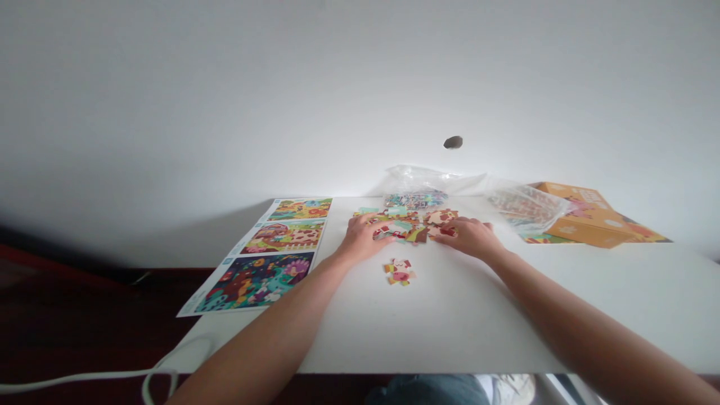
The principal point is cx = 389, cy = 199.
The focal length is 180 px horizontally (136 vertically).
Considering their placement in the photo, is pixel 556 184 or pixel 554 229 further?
pixel 556 184

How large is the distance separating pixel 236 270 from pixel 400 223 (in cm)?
33.8

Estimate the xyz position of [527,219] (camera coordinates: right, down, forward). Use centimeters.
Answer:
(30.1, 5.8, 38.2)

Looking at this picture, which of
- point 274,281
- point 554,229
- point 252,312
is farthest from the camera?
point 554,229

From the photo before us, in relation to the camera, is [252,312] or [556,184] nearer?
[252,312]

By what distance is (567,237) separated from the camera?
1.222ft

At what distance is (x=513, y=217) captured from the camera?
16.01 inches

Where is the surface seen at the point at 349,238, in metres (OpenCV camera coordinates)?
(-0.078, 0.097, 0.333)

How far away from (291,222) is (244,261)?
135mm

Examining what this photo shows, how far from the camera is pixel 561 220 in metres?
0.361

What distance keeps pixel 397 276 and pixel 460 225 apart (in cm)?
16.9

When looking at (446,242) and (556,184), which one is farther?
(556,184)

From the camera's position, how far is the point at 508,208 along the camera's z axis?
0.397 meters

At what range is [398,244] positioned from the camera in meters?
0.371

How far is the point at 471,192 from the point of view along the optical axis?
0.504m

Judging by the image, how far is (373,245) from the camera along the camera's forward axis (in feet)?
1.103

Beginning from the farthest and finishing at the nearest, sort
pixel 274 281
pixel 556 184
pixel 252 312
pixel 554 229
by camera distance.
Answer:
pixel 556 184 > pixel 554 229 > pixel 274 281 > pixel 252 312

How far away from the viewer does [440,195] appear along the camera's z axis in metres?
0.489

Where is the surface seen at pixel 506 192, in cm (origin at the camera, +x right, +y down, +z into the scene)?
(27.6, -2.4, 41.6)

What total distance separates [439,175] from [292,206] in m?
0.434

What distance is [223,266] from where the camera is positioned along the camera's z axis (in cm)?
33.3

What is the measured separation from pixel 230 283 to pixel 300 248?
0.406 feet

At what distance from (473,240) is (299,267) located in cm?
32.6
